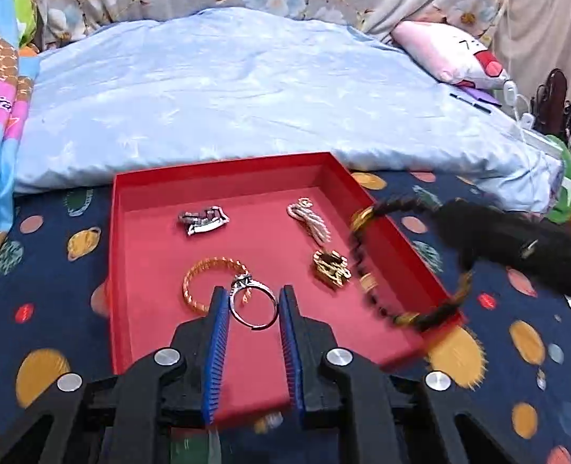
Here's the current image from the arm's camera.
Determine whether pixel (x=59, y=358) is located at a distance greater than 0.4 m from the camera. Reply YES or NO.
NO.
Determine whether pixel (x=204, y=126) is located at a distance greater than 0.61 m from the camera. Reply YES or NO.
NO.
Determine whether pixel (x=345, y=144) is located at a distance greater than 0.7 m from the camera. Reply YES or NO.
NO.
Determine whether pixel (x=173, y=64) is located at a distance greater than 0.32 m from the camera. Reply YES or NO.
YES.
